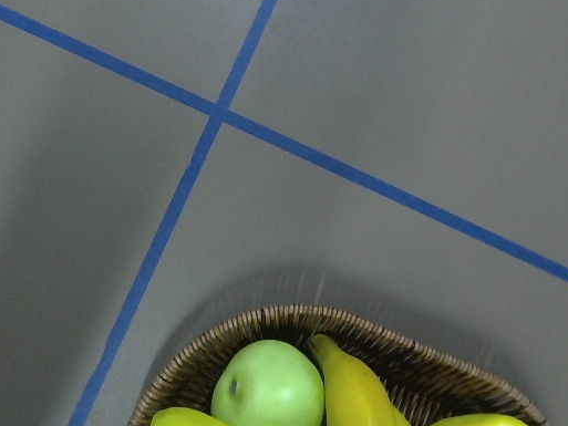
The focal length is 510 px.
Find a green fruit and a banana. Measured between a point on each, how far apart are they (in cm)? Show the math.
Green fruit: pixel (269, 393), depth ≈ 30.0 cm
Banana: pixel (360, 407), depth ≈ 28.4 cm
Gap in the image plane ≈ 5.0 cm
Depth gap = 30.0 − 28.4 = 1.6 cm
Total distance = √(gap in the image plane² + depth gap²) = √(5.0² + 1.6²) = 5.2 cm
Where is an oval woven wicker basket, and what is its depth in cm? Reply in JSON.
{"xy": [431, 385], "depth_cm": 35.7}
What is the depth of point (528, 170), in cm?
39.9
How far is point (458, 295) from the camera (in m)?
0.386
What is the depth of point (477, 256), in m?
0.390
